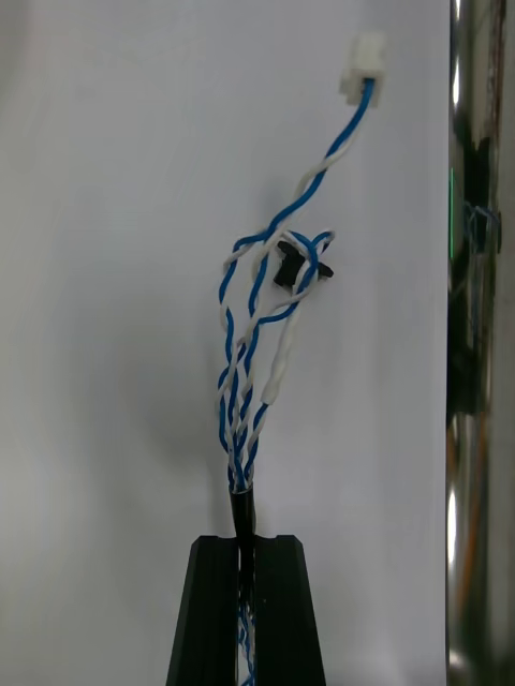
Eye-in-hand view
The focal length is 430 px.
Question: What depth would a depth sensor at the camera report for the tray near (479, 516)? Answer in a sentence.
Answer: The camera depth at the tray near (479, 516) is 5.1 inches.

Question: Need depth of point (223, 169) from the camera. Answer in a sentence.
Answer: In this image, the depth of point (223, 169) is roughly 4.0 inches.

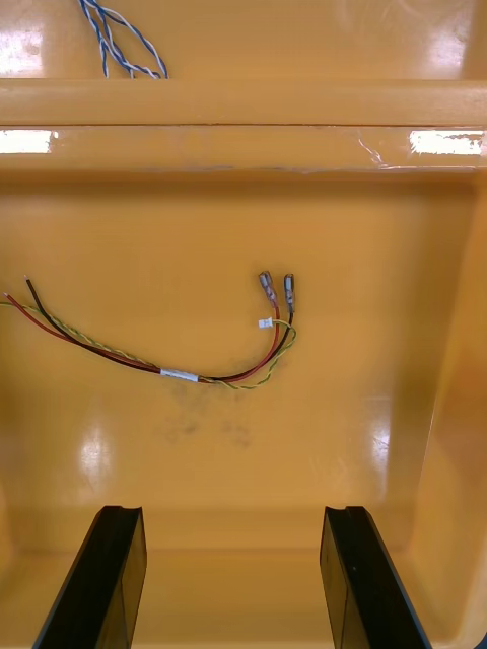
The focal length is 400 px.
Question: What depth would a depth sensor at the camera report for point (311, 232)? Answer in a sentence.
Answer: The camera depth at point (311, 232) is 8.9 inches.

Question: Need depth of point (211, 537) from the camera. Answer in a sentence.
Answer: In this image, the depth of point (211, 537) is roughly 11.8 inches.

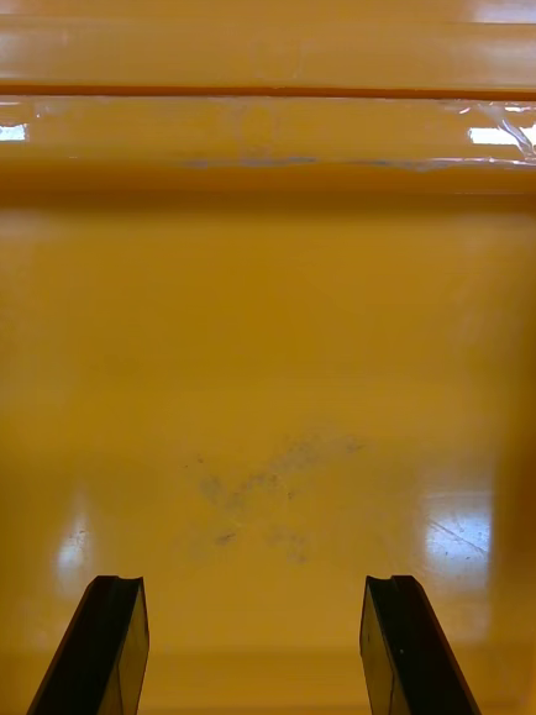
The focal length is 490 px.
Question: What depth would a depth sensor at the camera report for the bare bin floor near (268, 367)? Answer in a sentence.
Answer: The camera depth at the bare bin floor near (268, 367) is 8.2 inches.

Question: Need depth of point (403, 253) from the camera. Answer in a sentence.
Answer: In this image, the depth of point (403, 253) is roughly 7.8 inches.

